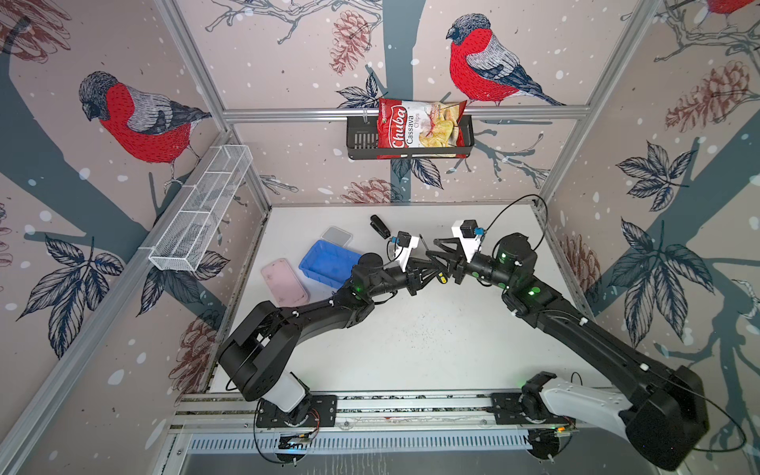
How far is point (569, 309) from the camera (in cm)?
53.0
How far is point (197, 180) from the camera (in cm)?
79.9
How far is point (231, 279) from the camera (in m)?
1.038
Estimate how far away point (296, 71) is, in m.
0.876
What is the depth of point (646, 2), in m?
0.720
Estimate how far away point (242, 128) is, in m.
0.992
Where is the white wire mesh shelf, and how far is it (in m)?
(180, 246), 0.707 m
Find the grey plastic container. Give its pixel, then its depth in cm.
(336, 235), 111.2 cm
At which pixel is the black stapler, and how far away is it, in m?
(383, 231), 1.107 m
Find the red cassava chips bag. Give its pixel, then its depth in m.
(401, 123), 0.890 m
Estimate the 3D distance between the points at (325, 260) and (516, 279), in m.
0.692
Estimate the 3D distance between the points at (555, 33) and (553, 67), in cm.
8.5
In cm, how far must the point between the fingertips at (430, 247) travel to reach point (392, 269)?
10.8
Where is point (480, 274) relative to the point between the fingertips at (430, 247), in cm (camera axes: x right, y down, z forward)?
9.9, 5.5, -7.7
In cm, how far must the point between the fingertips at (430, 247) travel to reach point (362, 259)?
17.7
